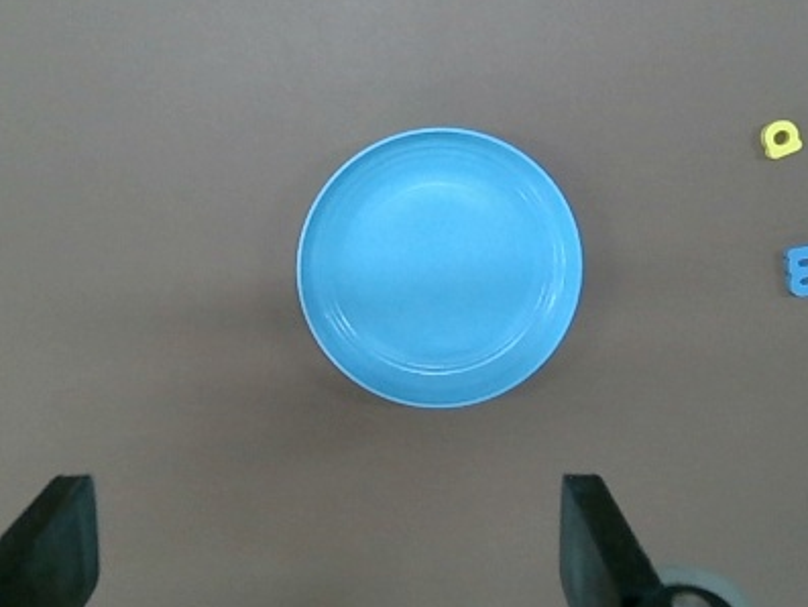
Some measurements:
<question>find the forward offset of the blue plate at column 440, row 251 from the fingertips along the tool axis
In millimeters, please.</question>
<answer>approx. 397 millimeters</answer>
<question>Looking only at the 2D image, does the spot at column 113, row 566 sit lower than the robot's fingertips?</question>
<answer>yes</answer>
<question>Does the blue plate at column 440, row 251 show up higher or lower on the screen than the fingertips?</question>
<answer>higher</answer>
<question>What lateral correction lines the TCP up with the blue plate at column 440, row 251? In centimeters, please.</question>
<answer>right by 5.2 centimeters</answer>
